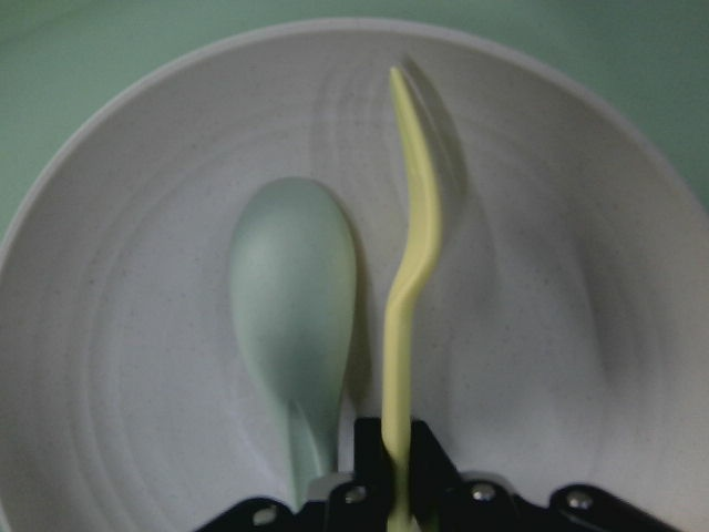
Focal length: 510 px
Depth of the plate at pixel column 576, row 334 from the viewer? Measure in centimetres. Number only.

15

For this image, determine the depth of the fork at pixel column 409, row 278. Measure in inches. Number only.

6

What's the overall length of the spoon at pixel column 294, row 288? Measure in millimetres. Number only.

97

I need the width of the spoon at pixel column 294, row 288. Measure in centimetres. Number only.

3

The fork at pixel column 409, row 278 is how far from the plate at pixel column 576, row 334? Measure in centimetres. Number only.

5

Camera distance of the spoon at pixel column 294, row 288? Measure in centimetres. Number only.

15

